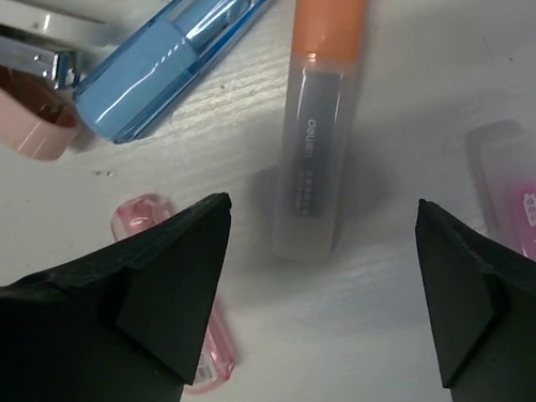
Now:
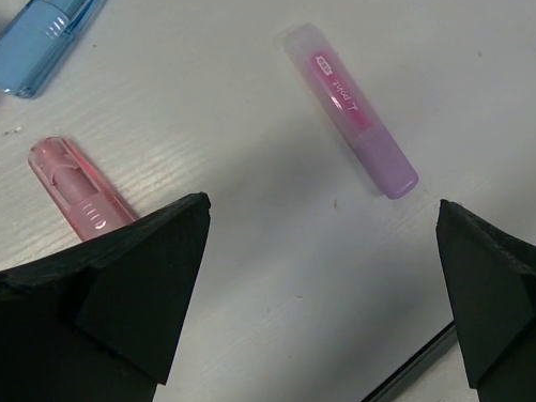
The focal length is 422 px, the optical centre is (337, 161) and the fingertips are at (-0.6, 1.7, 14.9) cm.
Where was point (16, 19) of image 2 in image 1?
[131, 42]
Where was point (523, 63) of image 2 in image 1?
out of view
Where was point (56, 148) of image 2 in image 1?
[144, 215]
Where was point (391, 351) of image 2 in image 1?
out of view
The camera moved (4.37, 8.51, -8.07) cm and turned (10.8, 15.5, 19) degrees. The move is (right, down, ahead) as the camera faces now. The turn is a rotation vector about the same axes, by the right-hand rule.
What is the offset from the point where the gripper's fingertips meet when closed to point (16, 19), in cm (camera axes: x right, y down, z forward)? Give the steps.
Same point in image 1: (131, 42)
Lens distortion: small
Corrected for the turn = (131, 42) rotated by (-10.8, -15.5, -19) degrees = (-49, 215)
Disparity in y = 215 − 19 = 196 px
Pixels from centre = 215 − 161 = 54 px
Depth = (focal length × move down − pixels from centre × move ahead) ÷ disparity = (422 × 8.51 − 54 × (-8.07)) ÷ 196 = (3591.22 − (-435.78)) ÷ 196 = 4027 ÷ 196 = 20.5 cm
Right of the camera ≈ -15.8 cm
Down from the camera ≈ -7.0 cm
Offset = (right, down, depth) − fingertips = (-15.8, -7.0, 20.5) − (-0.6, 1.7, 14.9) = (-15.2, -8.7, 5.6) cm
Between the fingers? no
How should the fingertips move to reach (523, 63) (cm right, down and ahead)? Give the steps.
Same point in image 1: out of view, so can't triangulate
Depth ≈ 30.0 cm
Right of the camera ≈ 13.4 cm
Down from the camera ≈ -7.0 cm
Offset = (right, down, depth) − fingertips = (13.4, -7.0, 30.0) − (-0.6, 1.7, 14.9) = (14.0, -8.7, 15.1) cm
Between the fingers? no
